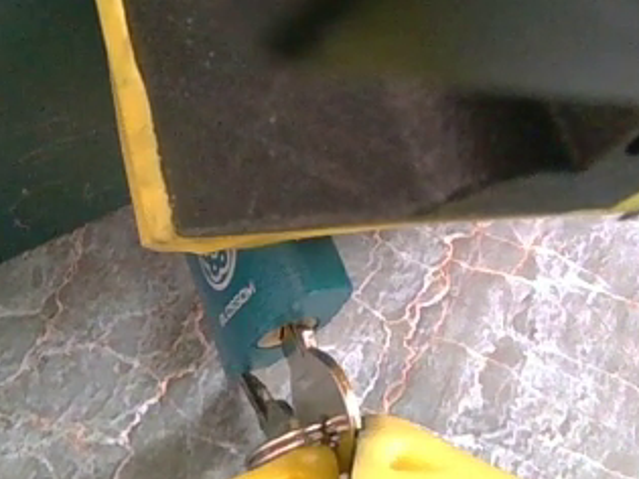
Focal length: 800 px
Operator: depth of the spot at x=384, y=329
Report lengths in cm.
Robot: Close to 13.6cm.
Operator: Is the spot at x=155, y=37 out past 10cm from the camera? Write 1 for yes and 0 for no.
Robot: 0
Operator: At what distance from the camera does the spot at x=571, y=256 appear in cm?
Robot: Approximately 15.3cm.
Operator: Find the distance between the spot at x=132, y=277 and the spot at x=571, y=256. Report lengths in cm.
Robot: I'd say 8.1cm.
